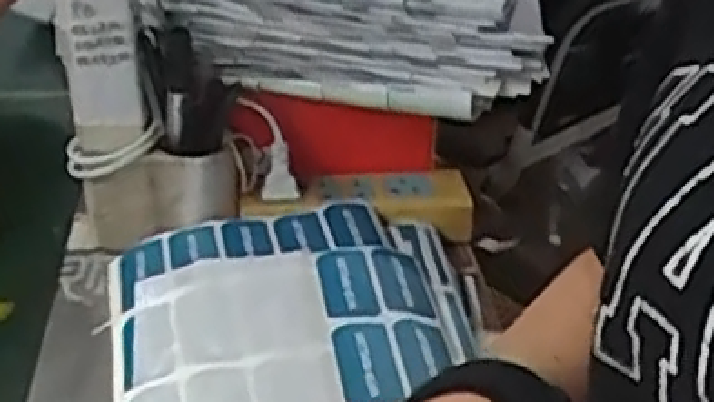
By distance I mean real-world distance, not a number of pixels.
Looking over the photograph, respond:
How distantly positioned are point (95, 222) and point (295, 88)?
15.8 cm

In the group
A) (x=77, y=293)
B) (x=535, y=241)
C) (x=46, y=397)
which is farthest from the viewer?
(x=535, y=241)

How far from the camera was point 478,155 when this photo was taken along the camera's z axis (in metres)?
1.152

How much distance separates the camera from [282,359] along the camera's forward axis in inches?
21.13

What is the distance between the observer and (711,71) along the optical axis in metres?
0.254

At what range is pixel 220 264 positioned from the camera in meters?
0.609

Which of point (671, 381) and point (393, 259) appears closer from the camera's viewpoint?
point (671, 381)

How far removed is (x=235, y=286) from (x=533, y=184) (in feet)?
3.141

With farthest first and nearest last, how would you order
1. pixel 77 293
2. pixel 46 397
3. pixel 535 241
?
pixel 535 241 → pixel 77 293 → pixel 46 397

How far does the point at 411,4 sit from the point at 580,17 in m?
0.461

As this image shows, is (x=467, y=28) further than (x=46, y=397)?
Yes

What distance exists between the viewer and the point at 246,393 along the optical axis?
0.513m

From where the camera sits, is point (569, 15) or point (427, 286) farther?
point (569, 15)

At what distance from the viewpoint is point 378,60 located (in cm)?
64.7

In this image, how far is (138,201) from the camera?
66.3 cm

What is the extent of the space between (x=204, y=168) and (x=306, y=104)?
3.11 inches

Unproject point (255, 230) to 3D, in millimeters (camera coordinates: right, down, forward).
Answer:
(-64, 18, 649)

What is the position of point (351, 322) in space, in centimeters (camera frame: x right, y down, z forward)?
(-0.3, 6.6, 56.0)

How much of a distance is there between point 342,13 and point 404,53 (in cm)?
5.1

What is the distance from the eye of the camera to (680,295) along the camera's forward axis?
228 millimetres

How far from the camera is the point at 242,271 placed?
0.604 m

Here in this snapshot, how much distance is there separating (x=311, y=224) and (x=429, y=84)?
4.54 inches

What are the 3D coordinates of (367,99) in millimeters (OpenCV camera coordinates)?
(7, -65, 653)
